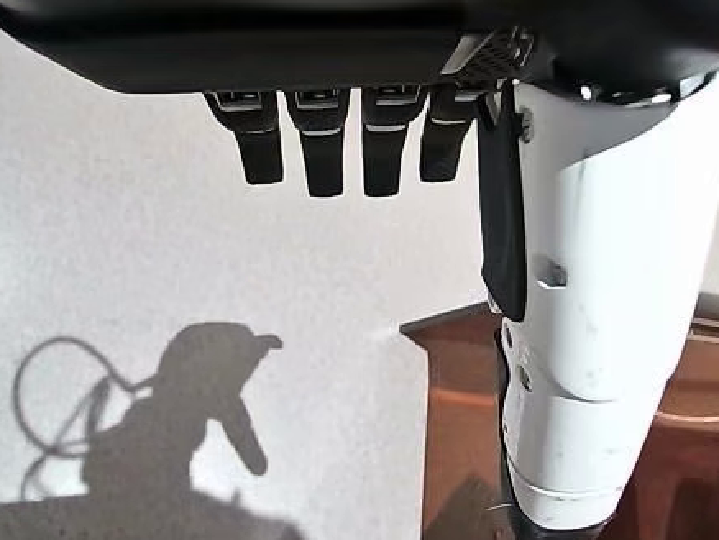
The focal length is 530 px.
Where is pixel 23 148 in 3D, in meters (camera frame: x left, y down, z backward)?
(0.341, -0.124, -0.527)

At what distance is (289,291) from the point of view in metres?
0.566

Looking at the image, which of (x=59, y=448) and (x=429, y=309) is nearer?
(x=59, y=448)

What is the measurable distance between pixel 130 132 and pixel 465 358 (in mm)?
445

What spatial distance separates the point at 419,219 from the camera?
0.652 metres

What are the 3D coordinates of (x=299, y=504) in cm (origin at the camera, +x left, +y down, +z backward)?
(5.5, 21.2, -50.0)

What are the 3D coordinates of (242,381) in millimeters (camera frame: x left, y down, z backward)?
(113, 106, -519)

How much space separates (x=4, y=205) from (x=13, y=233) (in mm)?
32

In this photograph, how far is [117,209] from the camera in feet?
1.758

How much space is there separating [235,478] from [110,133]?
37.6 cm

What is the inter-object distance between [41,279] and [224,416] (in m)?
0.210

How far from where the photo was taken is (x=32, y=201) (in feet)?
1.675

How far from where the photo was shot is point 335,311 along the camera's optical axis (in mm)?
575

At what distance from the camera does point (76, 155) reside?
54.2 cm

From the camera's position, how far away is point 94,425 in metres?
0.465

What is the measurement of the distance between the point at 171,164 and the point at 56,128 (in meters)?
0.121

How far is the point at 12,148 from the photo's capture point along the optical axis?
523 millimetres

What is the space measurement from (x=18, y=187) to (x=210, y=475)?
33.1cm

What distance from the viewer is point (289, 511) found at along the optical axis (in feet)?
1.627
